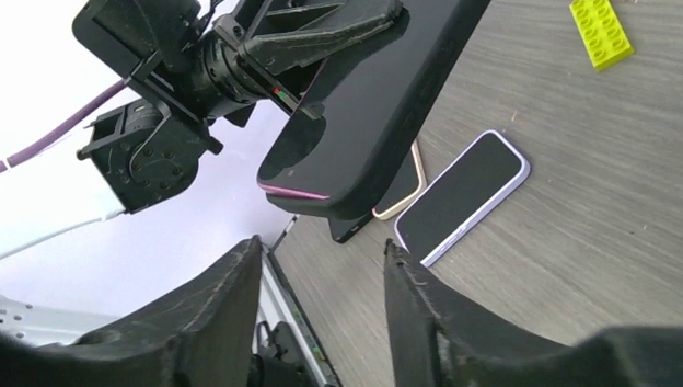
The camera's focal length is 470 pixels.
Q: Would the surface at (253, 229) be farther from the viewpoint than the surface at (656, 145)?
[A] Yes
[B] No
A: A
Q: Say which is nearer to the lens: the surface at (124, 41) or the surface at (292, 177).
[A] the surface at (124, 41)
[B] the surface at (292, 177)
A: B
Q: Depth check: which is nearer the camera, the surface at (560, 38) or the surface at (239, 361)?
[A] the surface at (239, 361)
[B] the surface at (560, 38)
A: A
Q: How far off is the surface at (32, 58) from whoever took this picture?
[A] 37.7 in
[B] 22.8 in
A: B
Q: what's the real distance the surface at (656, 145) to the surface at (292, 177)
[A] 12.8 in
[B] 60.3 in
[C] 27.8 in
A: A
Q: how far between the surface at (32, 58) and the surface at (560, 38)
[A] 17.1 in
[B] 24.4 in
[C] 12.0 in
[D] 34.8 in
A: B
